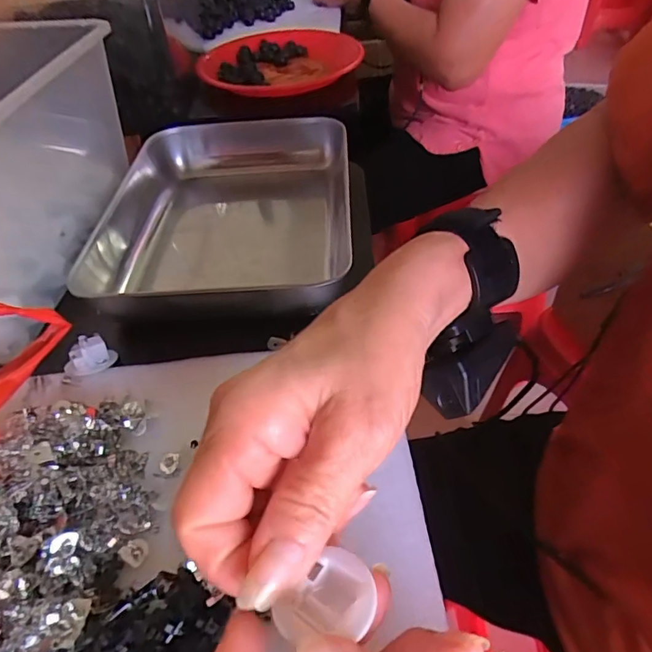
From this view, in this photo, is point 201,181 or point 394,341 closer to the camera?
point 394,341

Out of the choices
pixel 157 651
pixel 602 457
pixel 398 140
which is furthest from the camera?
pixel 398 140

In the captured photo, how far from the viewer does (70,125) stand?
48.0cm

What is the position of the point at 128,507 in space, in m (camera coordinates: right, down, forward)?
(-0.101, 0.094, 0.253)

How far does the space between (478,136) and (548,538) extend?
0.767 m

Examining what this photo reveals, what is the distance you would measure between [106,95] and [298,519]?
47.5cm

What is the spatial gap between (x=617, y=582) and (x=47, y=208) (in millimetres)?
498

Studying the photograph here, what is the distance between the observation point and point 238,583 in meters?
0.154

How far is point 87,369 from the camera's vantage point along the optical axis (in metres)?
0.329

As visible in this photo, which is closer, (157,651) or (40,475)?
(157,651)

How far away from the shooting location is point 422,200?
1049 mm

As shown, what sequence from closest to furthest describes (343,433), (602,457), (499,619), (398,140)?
(343,433) → (602,457) → (499,619) → (398,140)

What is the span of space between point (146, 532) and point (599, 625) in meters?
0.266

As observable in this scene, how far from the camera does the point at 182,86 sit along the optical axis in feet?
2.030

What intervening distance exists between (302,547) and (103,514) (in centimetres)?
14.3

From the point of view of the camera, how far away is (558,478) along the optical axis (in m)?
0.336

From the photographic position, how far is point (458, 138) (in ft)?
2.871

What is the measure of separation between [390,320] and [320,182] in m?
0.385

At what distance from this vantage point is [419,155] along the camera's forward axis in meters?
0.978

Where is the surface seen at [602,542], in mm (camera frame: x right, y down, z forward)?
(164, 128, 277)

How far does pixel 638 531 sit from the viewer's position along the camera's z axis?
250 mm

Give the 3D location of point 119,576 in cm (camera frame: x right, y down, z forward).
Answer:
(-10.0, 12.2, 23.9)

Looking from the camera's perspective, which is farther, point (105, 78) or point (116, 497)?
point (105, 78)
